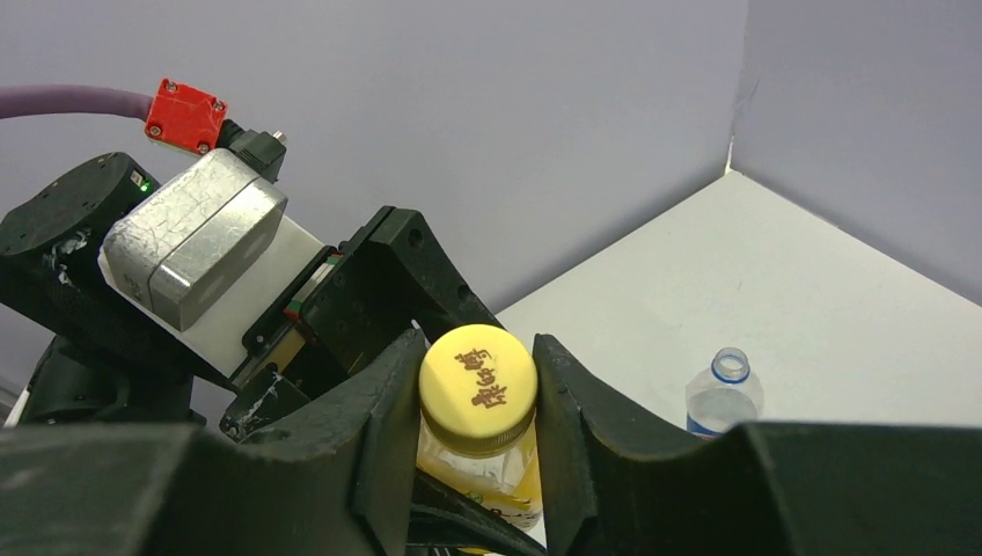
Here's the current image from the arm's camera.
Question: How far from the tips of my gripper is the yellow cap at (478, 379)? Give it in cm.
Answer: Around 2.9 centimeters, I'd say.

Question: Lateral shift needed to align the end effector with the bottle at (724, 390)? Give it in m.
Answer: Best guess: 0.211 meters to the right.

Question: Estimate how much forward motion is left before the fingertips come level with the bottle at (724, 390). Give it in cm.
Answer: Approx. 12.3 centimeters.

